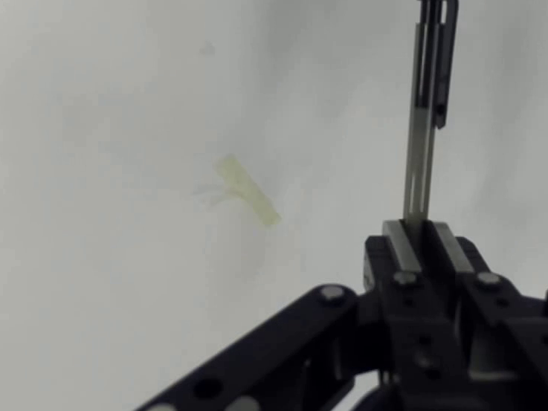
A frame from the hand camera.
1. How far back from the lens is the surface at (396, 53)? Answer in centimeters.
It's 18.7 cm away.
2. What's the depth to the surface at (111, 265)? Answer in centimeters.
24.1 cm or so.
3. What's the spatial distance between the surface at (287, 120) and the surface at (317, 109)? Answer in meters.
Somewhere around 0.013 m.
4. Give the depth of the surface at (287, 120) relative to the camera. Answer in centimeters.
Estimated at 20.3 cm.
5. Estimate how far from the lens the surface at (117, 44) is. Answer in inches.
Close to 7.7 in.
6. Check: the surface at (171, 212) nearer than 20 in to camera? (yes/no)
yes
